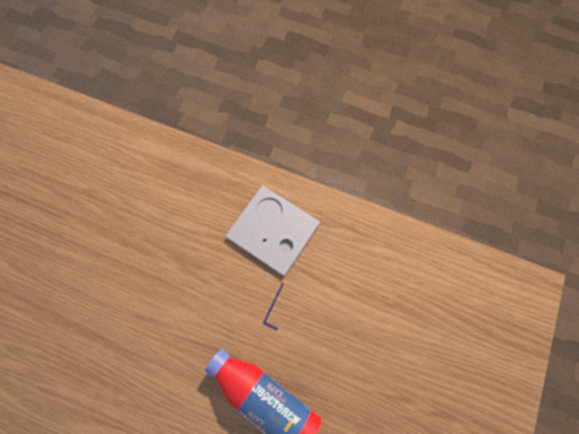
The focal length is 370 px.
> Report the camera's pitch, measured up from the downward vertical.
Approx. 16°
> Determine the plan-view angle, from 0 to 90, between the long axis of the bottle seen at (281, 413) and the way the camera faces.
Approx. 54°
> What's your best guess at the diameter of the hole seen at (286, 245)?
Approx. 0.7 inches
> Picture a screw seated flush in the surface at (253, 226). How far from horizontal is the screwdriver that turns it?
Approx. 89°
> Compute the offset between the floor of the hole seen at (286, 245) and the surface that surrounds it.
Approx. 0.4 inches
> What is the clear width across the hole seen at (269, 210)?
Approx. 1.4 inches
